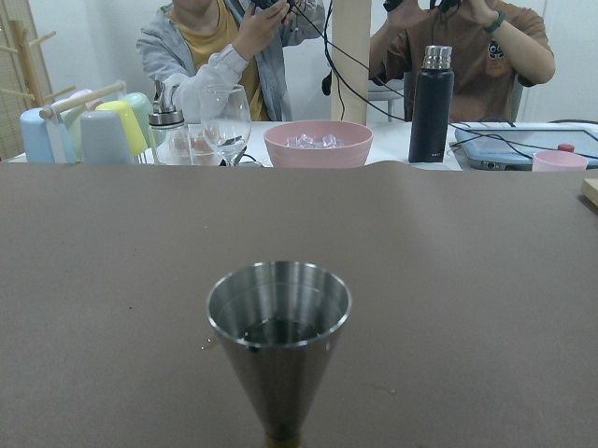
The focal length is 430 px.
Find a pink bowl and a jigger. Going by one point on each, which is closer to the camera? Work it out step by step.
Pink bowl: pixel (337, 158), depth ≈ 70.1 cm
Jigger: pixel (277, 313), depth ≈ 16.6 cm
Compare the depths: 16.6 < 70.1
Closer to the camera: jigger
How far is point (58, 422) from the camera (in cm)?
23.7
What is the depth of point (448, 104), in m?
0.84
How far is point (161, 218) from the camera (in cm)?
46.4
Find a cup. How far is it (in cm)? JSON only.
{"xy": [547, 161], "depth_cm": 70.7}
